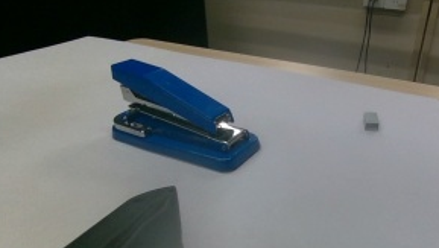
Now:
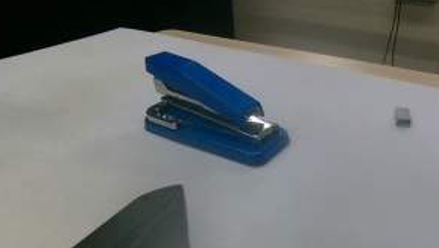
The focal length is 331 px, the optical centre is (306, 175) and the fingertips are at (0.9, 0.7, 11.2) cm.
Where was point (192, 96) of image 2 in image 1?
[161, 104]
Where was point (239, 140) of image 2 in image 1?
[209, 147]
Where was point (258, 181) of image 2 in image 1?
[231, 186]
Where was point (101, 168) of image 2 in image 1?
[65, 177]
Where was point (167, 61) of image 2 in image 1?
[135, 69]
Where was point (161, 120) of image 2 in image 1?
[129, 128]
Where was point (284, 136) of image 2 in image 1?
[255, 141]
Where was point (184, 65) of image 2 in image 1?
[152, 73]
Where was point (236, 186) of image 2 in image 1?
[207, 191]
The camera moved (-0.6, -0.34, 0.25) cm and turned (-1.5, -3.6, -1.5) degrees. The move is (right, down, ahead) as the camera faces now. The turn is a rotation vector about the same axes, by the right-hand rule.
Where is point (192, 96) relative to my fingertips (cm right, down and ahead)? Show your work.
Match in image 1: (161, 104)
Lens distortion: small
Without the rotation = (161, 104) rotated by (1.5, 3.6, 1.5) degrees = (186, 93)
Parallax in x = 186 - 192 = -6 px, too small to triangulate
Depth by eye ≈ 26.7 cm
Right of the camera = (x - centre x) · depth / focal length = (192 - 306) · 26.7 / 331 = -9.2 cm
Down from the camera = (y - centre y) · depth / focal length = (96 - 175) · 26.7 / 331 = -6.4 cm
From the fingertips = (right, down, depth) - fingertips = (-9.2, -6.4, 26.7) - (0.9, 0.7, 11.2) = (-10.1, -7.1, 15.5) cm
Between the fingers? no
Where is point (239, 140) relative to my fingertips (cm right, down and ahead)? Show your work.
Match in image 1: (209, 147)
Lens distortion: small
Without the rotation = (209, 147) rotated by (1.5, 3.6, 1.5) degrees = (232, 137)
Parallax in x = 232 - 239 = -7 px, too small to triangulate
Depth by eye ≈ 26.2 cm
Right of the camera = (x - centre x) · depth / focal length = (239 - 306) · 26.2 / 331 = -5.3 cm
Down from the camera = (y - centre y) · depth / focal length = (140 - 175) · 26.2 / 331 = -2.8 cm
From the fingertips = (right, down, depth) - fingertips = (-5.3, -2.8, 26.2) - (0.9, 0.7, 11.2) = (-6.2, -3.5, 15.0) cm
Between the fingers? no
